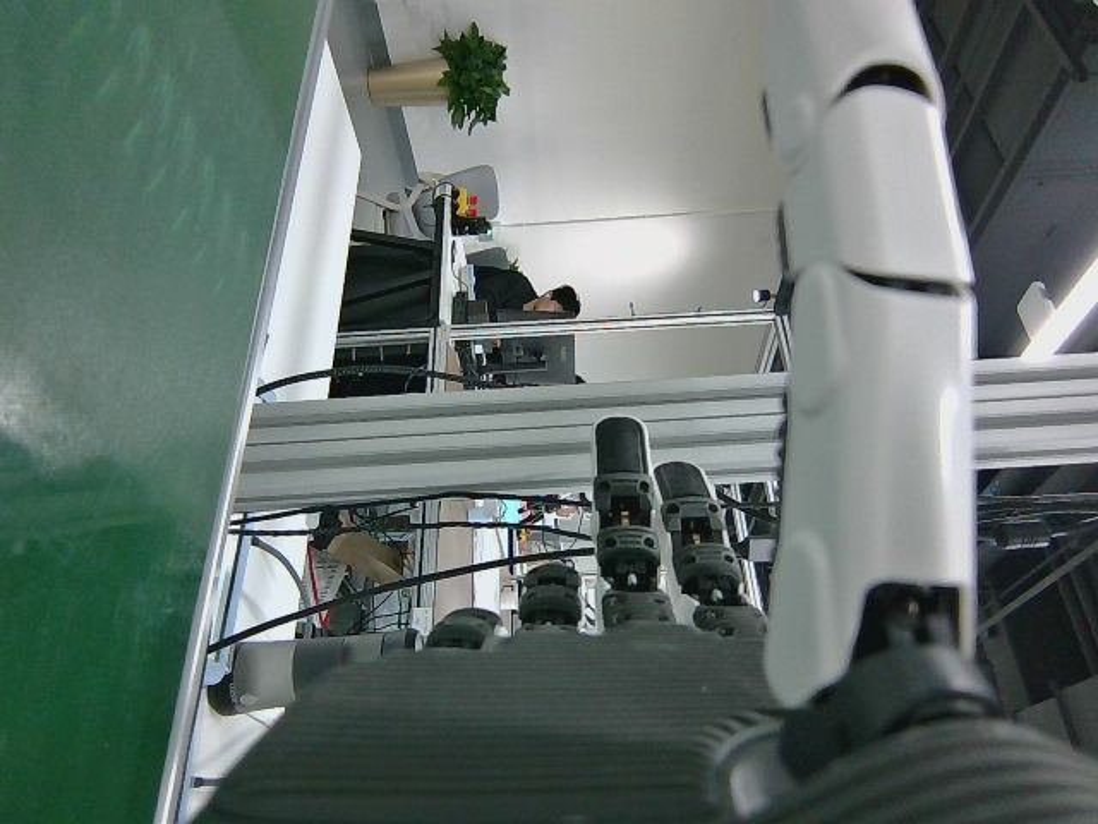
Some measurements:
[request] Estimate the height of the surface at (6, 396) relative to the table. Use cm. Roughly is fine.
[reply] 0 centimeters
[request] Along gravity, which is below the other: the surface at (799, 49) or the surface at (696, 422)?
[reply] the surface at (799, 49)
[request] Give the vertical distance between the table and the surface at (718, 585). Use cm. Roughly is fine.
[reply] 17 centimeters
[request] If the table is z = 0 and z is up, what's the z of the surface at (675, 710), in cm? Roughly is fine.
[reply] 14 centimeters
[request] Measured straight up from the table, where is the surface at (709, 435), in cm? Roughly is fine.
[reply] 22 centimeters
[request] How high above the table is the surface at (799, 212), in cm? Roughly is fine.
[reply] 15 centimeters
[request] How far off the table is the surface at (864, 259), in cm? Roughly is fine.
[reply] 16 centimeters
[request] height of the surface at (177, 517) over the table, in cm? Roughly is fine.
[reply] 0 centimeters
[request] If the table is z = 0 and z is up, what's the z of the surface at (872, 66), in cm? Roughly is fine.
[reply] 16 centimeters
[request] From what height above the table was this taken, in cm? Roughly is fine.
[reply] 12 centimeters
